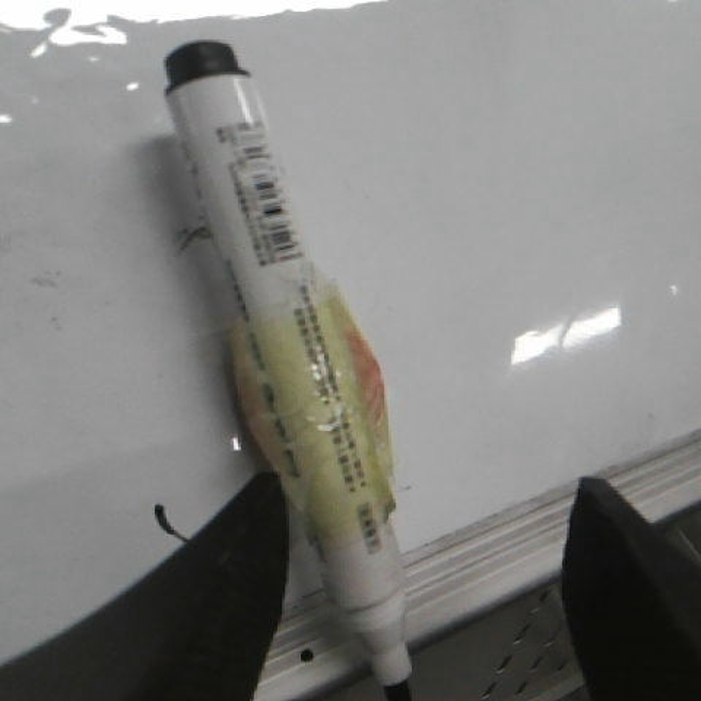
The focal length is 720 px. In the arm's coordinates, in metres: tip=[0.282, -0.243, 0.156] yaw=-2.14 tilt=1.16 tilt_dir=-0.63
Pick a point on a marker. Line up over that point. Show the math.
Marker: at (310, 380)
Where the gripper would land: (399, 611)
Gap right in the image ≈ -0.023 m
Gap up in the image ≈ 0.025 m
Image right, in the arm's axes = (cos(yaw), sin(yaw)) = (cos(-2.14), sin(-2.14)) = (-0.539, -0.842)
Image up, in the arm's axes = (-sin(yaw), cos(yaw)) = (0.842, -0.539)
Move = gap right × image right + gap up × image up = -0.023 × (-0.539, -0.842) + 0.025 × (0.842, -0.539) = (0.033, 0.006) m
Goal = tip + move = (0.282, -0.243) + (0.033, 0.006) = (0.315, -0.237) m
Distance to move = √(0.033² + 0.006²) = 0.034 m
Lined up to begin with (within 0.02 m)? 0.034 ≥ 0.02, so no
